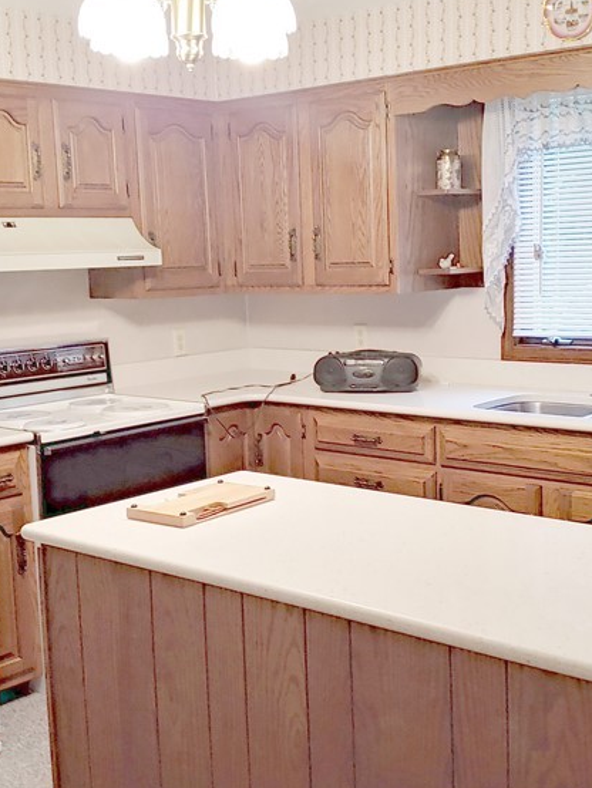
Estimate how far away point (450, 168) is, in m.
4.071
